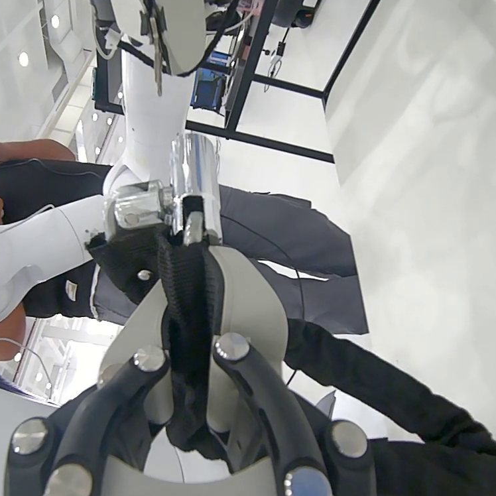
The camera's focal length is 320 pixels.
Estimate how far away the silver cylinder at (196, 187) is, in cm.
12.4
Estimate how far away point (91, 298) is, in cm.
72.5
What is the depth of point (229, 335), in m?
0.086
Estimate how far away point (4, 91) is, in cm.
412.4
